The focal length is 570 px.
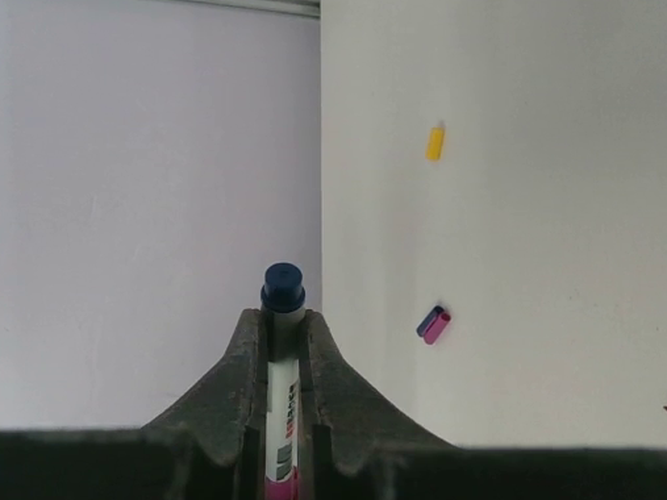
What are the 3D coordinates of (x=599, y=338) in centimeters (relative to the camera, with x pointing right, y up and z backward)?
(17.6, -5.9, -38.8)

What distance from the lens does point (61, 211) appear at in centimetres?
78.2

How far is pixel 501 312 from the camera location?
481 mm

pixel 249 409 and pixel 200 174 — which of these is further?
pixel 200 174

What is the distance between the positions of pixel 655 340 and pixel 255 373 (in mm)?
326

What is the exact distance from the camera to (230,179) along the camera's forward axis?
0.87m

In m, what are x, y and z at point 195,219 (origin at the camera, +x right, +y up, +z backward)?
(-0.211, 0.047, -0.852)

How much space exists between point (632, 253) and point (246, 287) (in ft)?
2.01

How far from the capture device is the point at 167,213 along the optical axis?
2.745 ft

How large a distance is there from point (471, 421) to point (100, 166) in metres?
0.61

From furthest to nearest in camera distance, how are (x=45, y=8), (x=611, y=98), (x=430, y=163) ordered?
(x=45, y=8) → (x=430, y=163) → (x=611, y=98)

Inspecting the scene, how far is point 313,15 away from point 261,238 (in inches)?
14.45

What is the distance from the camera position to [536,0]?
44.0 cm

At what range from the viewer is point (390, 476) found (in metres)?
0.03

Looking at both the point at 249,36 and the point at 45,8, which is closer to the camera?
the point at 45,8

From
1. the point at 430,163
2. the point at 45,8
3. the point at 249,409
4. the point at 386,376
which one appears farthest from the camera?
the point at 45,8

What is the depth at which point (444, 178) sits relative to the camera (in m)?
0.56

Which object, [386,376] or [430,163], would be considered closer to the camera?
[430,163]

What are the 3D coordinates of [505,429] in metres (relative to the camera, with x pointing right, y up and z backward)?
(0.141, -0.148, -0.477)

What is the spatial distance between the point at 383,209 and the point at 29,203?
0.49 m

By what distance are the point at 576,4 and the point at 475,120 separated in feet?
0.42

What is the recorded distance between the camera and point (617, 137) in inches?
14.75

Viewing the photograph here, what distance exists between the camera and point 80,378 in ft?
2.61
